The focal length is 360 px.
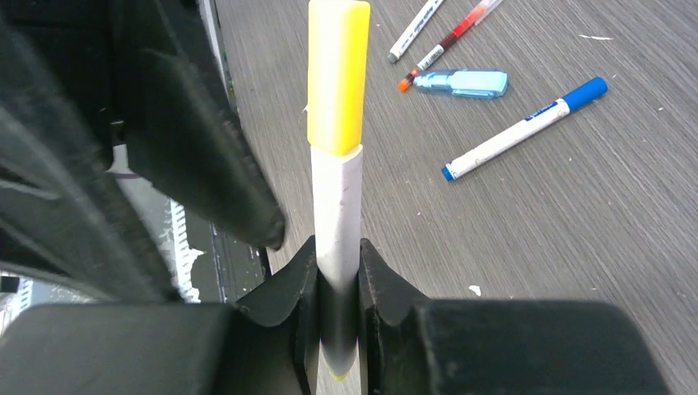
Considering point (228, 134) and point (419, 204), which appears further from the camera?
point (419, 204)

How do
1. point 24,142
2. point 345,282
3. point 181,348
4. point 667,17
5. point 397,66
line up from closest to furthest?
point 181,348
point 24,142
point 345,282
point 667,17
point 397,66

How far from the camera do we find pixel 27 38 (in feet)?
0.331

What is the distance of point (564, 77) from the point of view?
0.306 meters

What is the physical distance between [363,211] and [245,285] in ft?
0.522

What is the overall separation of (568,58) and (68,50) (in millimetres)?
355

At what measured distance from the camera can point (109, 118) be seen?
12.7 cm

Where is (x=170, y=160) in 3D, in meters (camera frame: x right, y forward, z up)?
(-0.058, 0.119, 0.014)

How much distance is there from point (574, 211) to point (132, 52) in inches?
11.84

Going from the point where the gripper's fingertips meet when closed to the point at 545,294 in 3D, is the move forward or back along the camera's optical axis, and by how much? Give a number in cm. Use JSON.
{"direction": "forward", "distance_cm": 11.9}

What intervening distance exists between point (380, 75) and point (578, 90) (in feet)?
0.631

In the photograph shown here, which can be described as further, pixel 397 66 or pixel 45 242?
pixel 397 66

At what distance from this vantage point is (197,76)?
104 mm

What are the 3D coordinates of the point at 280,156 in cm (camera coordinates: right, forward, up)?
(-7.8, 43.1, 5.5)

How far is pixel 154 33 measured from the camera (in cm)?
10.5

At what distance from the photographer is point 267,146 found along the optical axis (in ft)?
1.465

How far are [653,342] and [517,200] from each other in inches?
5.07

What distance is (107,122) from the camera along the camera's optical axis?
5.01 inches

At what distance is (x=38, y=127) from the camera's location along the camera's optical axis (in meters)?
0.070

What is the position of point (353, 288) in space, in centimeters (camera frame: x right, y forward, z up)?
(0.3, 10.4, -2.5)

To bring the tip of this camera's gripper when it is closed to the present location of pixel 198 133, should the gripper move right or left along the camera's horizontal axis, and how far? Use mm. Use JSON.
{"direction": "left", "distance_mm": 41}

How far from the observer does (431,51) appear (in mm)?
364

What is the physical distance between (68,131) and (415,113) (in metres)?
0.326

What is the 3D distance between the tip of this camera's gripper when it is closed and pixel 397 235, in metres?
0.194

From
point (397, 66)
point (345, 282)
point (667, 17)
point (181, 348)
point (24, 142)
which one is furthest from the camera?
point (397, 66)

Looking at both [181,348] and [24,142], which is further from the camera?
[24,142]

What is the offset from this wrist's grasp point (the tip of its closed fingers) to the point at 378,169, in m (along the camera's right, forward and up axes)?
(0.037, 0.215, 0.052)
